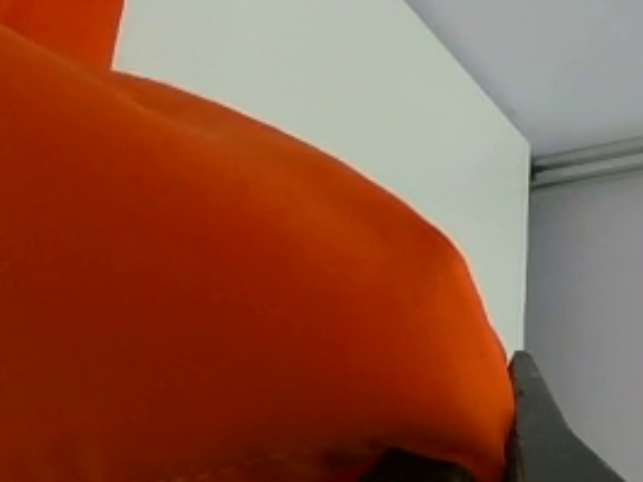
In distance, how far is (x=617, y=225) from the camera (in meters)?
0.989

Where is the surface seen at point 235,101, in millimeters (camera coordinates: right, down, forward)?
(-52, -88, 619)

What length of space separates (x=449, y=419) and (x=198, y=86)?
1.649 feet

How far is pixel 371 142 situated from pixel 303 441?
64.2 cm

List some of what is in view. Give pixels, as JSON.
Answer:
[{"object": "fabric", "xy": [8, 278]}]

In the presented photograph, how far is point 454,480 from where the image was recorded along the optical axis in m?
0.095

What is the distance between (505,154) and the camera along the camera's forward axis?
95.9 centimetres

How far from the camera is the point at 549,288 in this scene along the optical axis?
100.8 centimetres

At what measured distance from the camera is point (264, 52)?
2.137 feet

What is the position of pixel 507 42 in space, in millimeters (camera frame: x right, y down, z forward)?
(170, -184, 871)

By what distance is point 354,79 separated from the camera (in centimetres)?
74.3

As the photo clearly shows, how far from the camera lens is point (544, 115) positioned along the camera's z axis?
3.206 ft

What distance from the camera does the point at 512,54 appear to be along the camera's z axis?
35.03 inches
